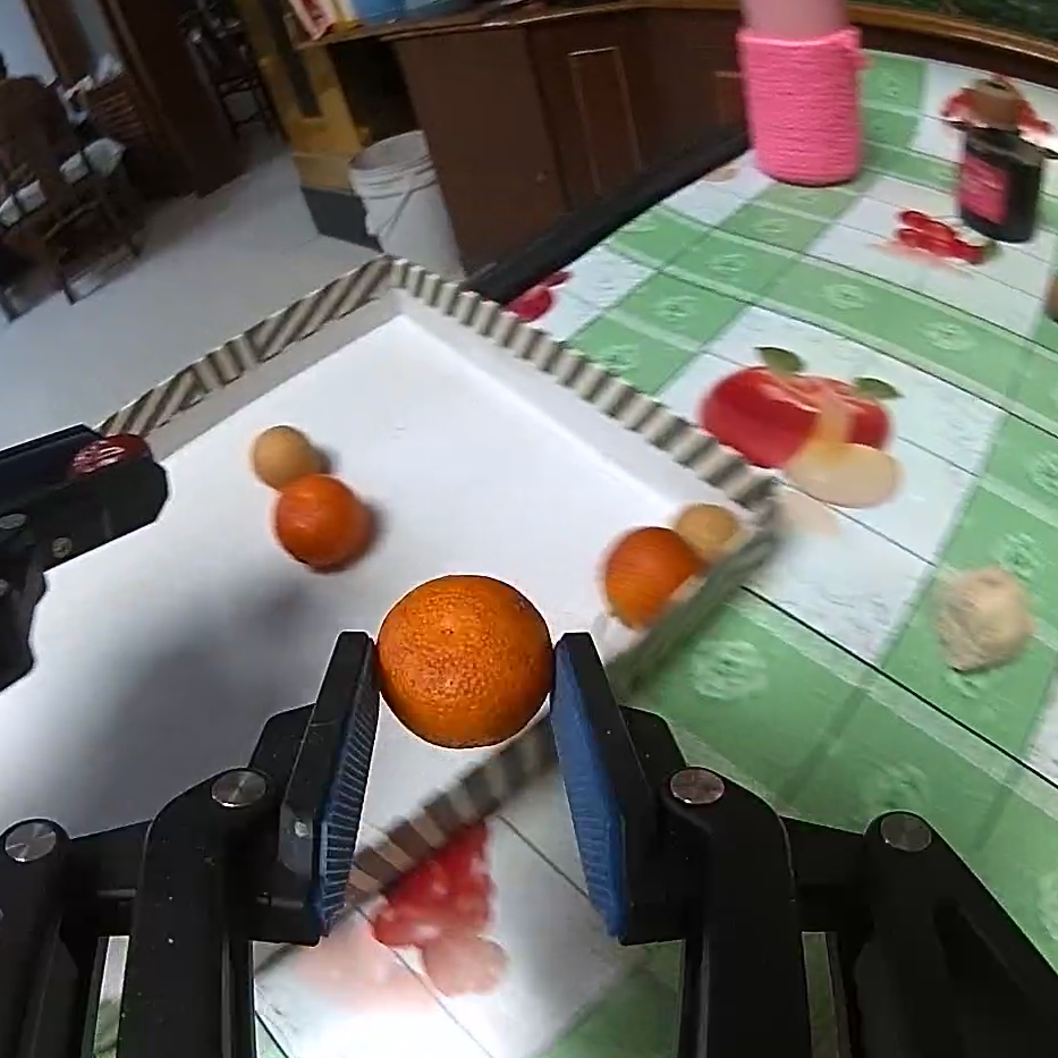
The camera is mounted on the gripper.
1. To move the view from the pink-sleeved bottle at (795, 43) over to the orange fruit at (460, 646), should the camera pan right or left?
left
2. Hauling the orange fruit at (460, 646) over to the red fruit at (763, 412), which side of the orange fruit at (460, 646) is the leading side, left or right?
right
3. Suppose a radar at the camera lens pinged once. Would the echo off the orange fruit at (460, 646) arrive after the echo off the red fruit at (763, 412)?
no
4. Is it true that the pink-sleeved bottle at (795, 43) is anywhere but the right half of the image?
no
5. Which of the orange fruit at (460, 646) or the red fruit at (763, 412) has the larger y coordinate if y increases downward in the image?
the orange fruit
